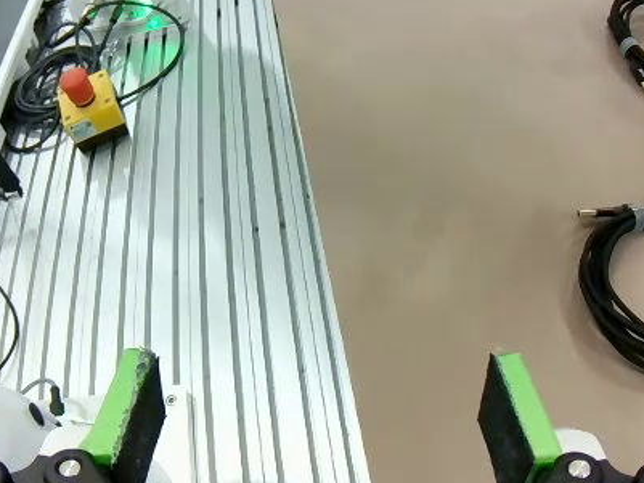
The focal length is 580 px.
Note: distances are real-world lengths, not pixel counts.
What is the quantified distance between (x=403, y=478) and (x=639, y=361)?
6.53 inches

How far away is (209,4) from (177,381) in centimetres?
63.4

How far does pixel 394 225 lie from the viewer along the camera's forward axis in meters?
0.421

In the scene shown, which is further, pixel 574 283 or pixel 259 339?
pixel 259 339

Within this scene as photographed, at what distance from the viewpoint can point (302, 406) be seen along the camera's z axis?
0.503 m

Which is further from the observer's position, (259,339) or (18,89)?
(18,89)

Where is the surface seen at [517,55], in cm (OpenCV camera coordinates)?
(18.6, -17.3, 50.7)

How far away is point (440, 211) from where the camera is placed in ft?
1.380

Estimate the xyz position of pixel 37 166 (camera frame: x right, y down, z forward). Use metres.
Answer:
(-0.390, -0.099, 0.727)

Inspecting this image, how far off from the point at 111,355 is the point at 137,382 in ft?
1.556

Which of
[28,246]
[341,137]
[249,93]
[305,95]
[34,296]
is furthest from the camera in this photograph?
[249,93]

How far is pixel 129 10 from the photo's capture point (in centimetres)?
84.0

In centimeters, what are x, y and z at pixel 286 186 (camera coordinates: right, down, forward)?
(-3.9, -6.0, 64.2)

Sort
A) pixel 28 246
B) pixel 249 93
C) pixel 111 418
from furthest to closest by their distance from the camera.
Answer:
pixel 249 93 → pixel 28 246 → pixel 111 418

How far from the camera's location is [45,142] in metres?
0.750

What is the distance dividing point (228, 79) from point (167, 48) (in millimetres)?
140

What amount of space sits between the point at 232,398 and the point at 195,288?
0.424ft

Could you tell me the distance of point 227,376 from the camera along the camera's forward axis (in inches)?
20.77

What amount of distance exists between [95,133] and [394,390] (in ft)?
1.763

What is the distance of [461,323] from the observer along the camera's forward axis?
37.0 cm

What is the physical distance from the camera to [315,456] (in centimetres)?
47.6

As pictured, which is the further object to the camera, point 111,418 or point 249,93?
point 249,93

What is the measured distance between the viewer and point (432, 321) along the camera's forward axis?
37.4 centimetres
